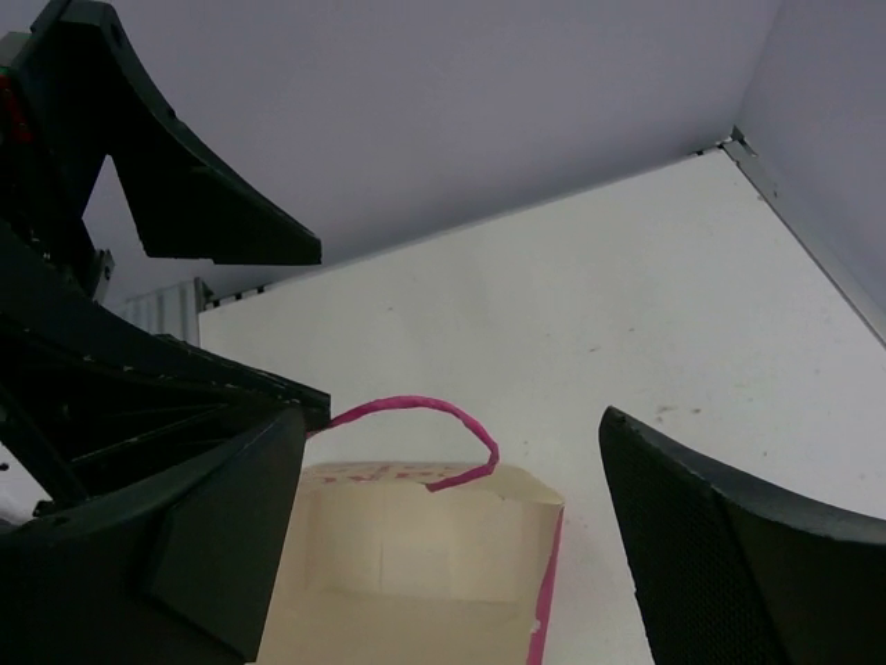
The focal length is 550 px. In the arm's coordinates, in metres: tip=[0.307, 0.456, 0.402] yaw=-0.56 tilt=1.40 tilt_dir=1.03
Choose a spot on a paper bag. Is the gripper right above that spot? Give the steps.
Paper bag: at (402, 574)
Going straight down, the gripper lands at: (502, 578)
Error right in the picture ~ -0.089 m
Error up in the picture ~ 0.004 m
Picture right, in the arm's axes = (cos(yaw), sin(yaw)) = (cos(-0.56), sin(-0.56)) = (0.847, -0.531)
Picture up, in the arm's axes = (-sin(yaw), cos(yaw)) = (0.531, 0.847)
Move = error right * picture right + error up * picture up = -0.089 * (0.847, -0.531) + 0.004 * (0.531, 0.847) = (-0.073, 0.051) m
New position = tip + move = (0.307, 0.456) + (-0.073, 0.051) = (0.234, 0.507) m
Distance to move = sqrt((-0.073)**2 + 0.051**2) = 0.089 m
Lined up (within 0.02 m)? 0.089 >= 0.02, so no
